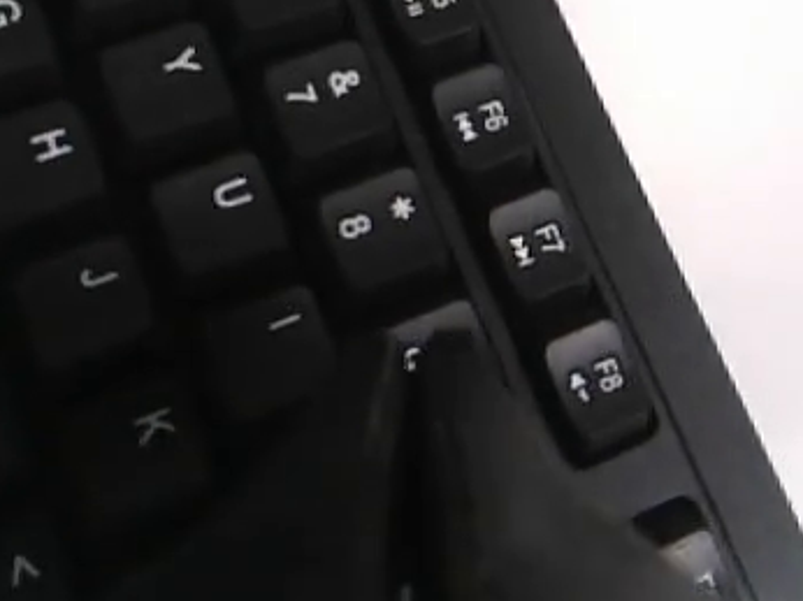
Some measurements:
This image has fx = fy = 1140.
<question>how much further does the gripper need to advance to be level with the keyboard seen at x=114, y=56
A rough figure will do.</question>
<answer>4 cm</answer>
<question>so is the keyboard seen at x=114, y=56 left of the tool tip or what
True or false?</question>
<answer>True</answer>
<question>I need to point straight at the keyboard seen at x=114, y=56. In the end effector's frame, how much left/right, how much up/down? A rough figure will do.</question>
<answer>4 cm to the left / 3 cm up</answer>
